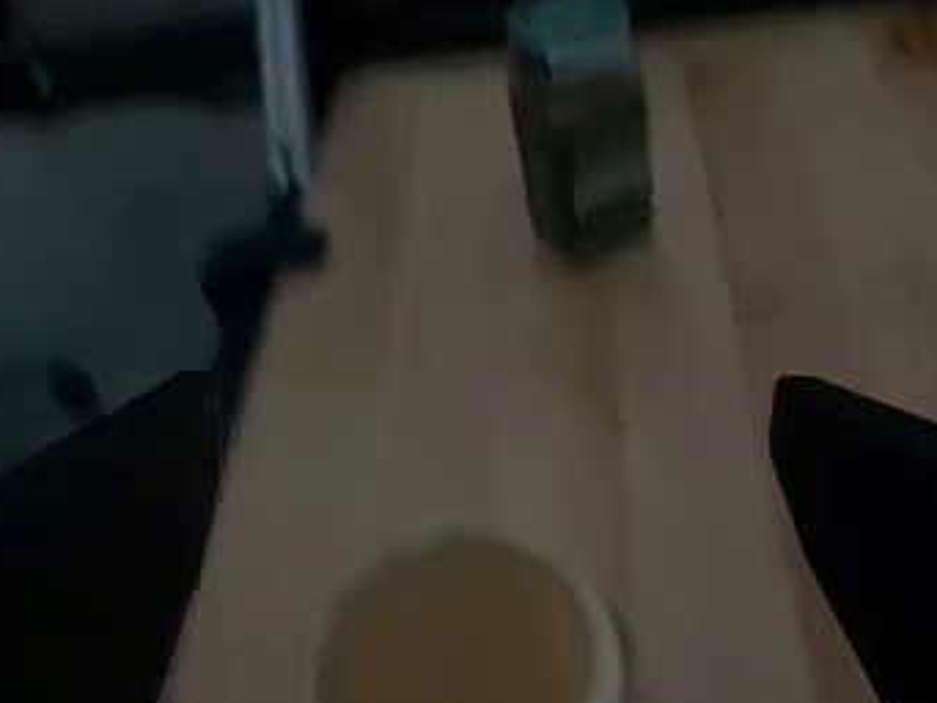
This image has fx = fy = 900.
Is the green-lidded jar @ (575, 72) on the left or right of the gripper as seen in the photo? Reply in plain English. To grasp the green-lidded jar @ (575, 72), the jaws have to slide right.
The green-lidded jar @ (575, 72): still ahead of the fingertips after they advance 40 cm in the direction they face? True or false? false
